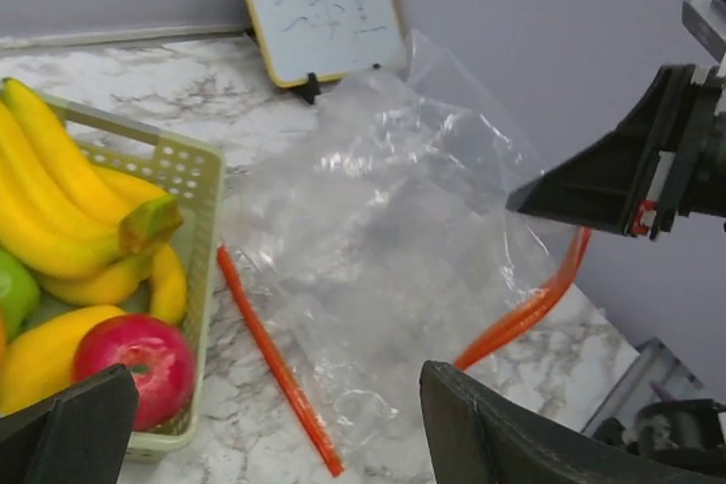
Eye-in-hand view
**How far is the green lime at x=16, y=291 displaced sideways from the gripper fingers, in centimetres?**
19 centimetres to the left

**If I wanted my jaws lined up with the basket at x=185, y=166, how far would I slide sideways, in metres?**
0.10 metres to the left

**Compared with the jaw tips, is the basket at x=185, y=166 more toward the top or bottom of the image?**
Top

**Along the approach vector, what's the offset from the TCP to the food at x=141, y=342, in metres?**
0.11 metres

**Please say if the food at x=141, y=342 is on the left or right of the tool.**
Left

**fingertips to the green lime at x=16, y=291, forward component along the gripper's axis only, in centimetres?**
16 centimetres

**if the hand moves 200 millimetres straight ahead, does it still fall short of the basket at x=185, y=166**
Yes

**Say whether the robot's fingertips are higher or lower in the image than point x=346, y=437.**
Higher

